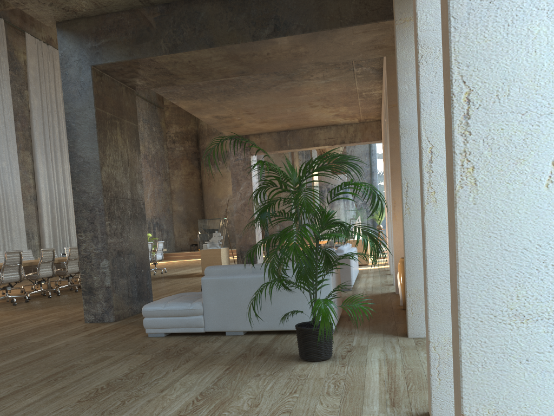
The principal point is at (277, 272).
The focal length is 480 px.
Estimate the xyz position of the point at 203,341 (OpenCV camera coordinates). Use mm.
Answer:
(-733, 685, 4718)

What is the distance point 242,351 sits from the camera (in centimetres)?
420

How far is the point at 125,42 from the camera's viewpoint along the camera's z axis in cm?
586

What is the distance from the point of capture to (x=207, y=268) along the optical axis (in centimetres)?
502

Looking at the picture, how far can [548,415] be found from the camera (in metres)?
1.41

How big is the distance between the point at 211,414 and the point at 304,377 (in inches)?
32.1

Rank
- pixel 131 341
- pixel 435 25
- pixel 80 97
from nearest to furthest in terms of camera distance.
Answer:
pixel 435 25, pixel 131 341, pixel 80 97

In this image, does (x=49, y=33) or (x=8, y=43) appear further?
(x=49, y=33)

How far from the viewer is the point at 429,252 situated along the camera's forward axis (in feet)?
7.77

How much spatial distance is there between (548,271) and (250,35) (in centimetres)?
510

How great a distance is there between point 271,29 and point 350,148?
14.2 metres

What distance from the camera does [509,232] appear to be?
4.56 feet

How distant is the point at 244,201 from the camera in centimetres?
1363

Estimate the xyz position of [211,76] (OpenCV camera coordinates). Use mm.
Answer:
(-916, -2731, 6624)

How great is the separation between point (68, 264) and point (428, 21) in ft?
32.9

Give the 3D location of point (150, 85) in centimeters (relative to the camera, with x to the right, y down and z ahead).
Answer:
(-183, -269, 685)

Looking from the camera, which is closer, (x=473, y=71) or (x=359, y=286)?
(x=473, y=71)

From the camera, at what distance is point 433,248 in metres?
2.36

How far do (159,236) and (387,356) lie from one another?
24.4 m

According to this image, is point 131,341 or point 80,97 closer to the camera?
point 131,341

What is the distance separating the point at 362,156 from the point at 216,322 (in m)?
15.6

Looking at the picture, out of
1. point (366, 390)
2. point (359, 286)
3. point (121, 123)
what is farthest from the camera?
point (359, 286)

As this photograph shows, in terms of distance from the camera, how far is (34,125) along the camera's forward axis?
56.0 ft
